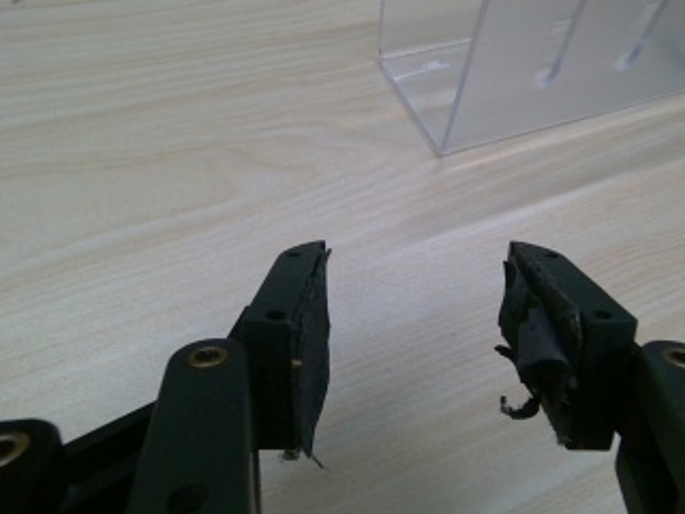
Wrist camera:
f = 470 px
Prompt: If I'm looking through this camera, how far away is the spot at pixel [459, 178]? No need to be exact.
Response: 19 cm

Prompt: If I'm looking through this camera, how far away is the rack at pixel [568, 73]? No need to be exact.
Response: 17 cm

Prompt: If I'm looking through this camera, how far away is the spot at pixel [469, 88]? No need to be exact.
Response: 16 cm

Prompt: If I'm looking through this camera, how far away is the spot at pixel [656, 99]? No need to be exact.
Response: 22 cm

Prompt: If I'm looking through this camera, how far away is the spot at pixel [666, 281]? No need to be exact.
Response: 17 cm

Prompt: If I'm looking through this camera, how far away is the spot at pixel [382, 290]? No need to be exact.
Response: 16 cm

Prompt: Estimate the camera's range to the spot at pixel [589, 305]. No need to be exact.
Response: 7 cm

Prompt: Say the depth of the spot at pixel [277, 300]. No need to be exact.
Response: 8 cm

